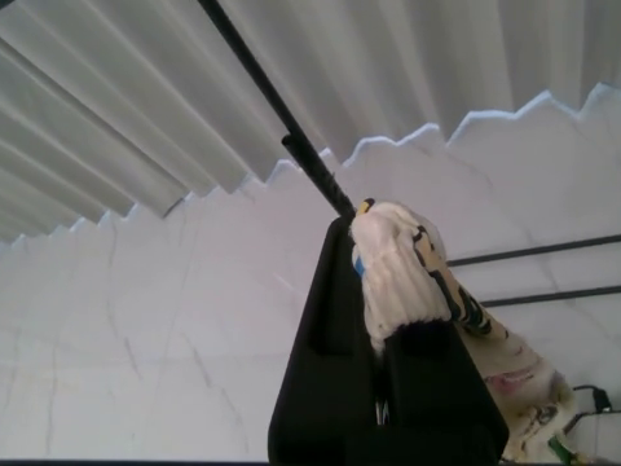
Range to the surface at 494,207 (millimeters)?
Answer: The surface at 494,207 sits about 1283 millimeters away.
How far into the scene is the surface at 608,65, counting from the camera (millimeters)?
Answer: I'd estimate 1211 millimeters.
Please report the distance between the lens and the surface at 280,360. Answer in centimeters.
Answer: It's about 134.6 centimeters away.
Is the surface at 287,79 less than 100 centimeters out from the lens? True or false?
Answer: false
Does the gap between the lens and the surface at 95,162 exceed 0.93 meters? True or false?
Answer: true
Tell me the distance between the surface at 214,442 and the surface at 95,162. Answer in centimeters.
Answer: About 120.2 centimeters.
